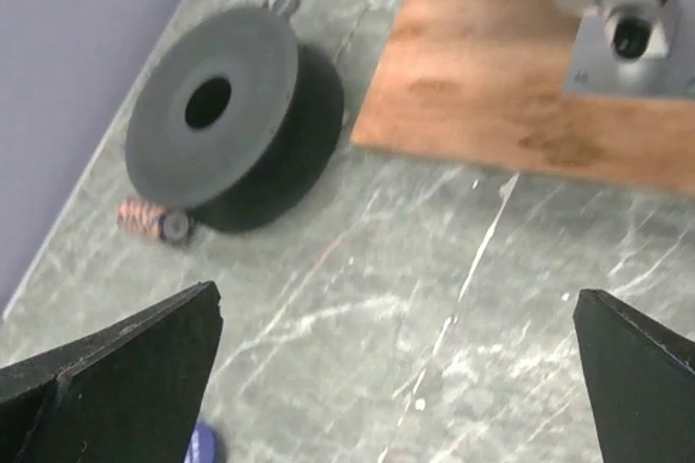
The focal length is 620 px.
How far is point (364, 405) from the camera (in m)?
0.437
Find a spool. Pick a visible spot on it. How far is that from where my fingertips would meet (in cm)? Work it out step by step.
Where the fingertips would meet: pixel (395, 299), depth ≈ 14.9 cm
Spool: pixel (234, 125), depth ≈ 50.8 cm
Forward = object depth − fingertip depth = 50.8 − 14.9 = 35.9 cm
Right of the fingertips ≈ -14.7 cm
Down from the fingertips ≈ -9.9 cm
Distance = √(forward² + right² + down²) = √(35.9² + (-14.7)² + (-9.9)²) = 40.0 cm
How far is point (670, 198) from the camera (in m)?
0.386
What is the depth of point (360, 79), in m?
0.551
